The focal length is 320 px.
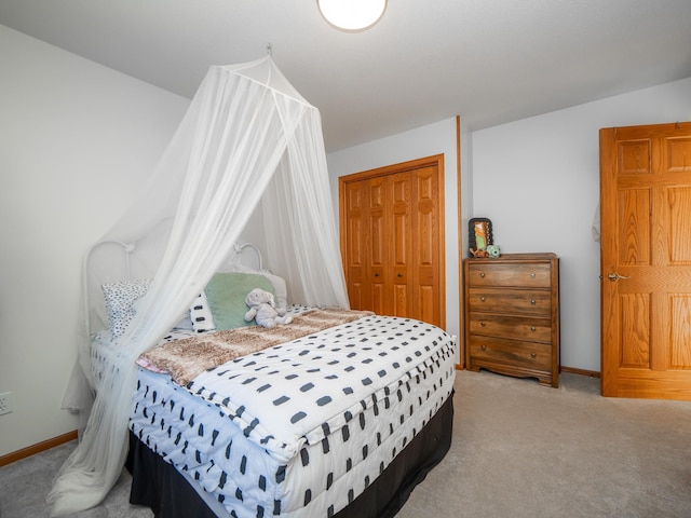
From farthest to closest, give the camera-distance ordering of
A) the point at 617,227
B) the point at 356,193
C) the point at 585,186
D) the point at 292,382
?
1. the point at 356,193
2. the point at 585,186
3. the point at 617,227
4. the point at 292,382

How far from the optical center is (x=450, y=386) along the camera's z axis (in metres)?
2.01

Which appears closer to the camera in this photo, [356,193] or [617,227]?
[617,227]

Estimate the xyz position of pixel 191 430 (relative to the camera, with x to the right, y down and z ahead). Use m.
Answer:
(-0.60, 0.67, 1.26)

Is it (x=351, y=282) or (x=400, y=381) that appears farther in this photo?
(x=351, y=282)

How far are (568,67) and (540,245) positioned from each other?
5.37 ft

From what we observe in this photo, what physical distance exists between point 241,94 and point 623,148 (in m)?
2.94

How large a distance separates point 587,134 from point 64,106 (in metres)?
4.35

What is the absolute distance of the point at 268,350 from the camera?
1640 millimetres

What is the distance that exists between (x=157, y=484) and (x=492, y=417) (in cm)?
216

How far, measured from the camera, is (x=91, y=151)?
2303 mm

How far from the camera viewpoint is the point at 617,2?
180 centimetres

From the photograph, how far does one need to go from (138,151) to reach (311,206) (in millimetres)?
1555

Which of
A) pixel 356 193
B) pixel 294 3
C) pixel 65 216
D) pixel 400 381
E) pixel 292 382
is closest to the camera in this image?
pixel 292 382

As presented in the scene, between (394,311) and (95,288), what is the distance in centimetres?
289

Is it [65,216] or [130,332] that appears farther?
[65,216]

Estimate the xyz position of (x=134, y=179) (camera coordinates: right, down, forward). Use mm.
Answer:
(-1666, -626, 2529)

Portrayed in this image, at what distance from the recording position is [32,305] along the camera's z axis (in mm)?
2045

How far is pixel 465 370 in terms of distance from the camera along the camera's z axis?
3309 millimetres

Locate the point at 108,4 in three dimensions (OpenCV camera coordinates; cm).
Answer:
(-133, -142, 180)

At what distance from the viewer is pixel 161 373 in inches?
58.6

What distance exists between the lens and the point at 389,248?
389 centimetres

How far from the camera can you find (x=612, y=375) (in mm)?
2613
